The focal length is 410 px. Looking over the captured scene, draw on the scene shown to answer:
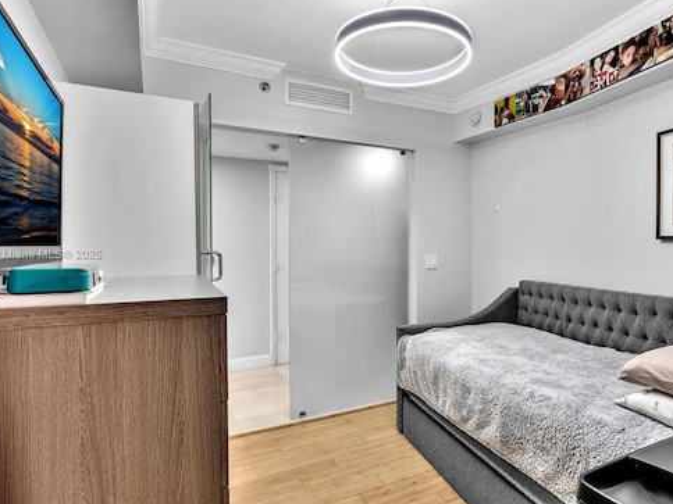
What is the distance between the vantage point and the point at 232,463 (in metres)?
2.57

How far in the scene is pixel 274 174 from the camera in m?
4.56

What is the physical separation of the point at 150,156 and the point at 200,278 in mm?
827

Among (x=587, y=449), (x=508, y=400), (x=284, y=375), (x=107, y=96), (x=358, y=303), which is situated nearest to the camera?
(x=587, y=449)

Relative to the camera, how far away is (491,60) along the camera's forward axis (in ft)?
9.05

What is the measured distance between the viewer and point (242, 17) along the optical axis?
2353 millimetres

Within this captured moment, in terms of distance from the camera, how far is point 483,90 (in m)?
3.24

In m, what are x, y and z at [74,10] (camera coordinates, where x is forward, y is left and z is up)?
(2.27, 1.35, 1.25)

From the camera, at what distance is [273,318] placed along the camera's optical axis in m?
4.62

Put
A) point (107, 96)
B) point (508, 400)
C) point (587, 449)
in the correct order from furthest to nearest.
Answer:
1. point (107, 96)
2. point (508, 400)
3. point (587, 449)

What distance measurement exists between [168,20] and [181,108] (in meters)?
0.57

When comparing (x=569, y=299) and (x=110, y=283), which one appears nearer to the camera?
(x=110, y=283)

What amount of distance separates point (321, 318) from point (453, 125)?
207cm

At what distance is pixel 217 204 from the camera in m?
4.41

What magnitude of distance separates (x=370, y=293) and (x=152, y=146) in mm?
1969

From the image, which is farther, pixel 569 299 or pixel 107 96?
pixel 569 299

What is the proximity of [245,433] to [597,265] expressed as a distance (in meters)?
2.69

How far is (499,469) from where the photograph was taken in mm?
1806

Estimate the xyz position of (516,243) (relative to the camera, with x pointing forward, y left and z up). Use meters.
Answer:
(3.26, -1.47, 0.07)

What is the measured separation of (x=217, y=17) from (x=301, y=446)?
2.67 meters

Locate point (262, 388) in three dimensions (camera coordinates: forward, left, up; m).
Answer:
(3.92, 0.68, -1.28)

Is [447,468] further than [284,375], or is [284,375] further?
[284,375]

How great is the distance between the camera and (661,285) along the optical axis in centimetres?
226
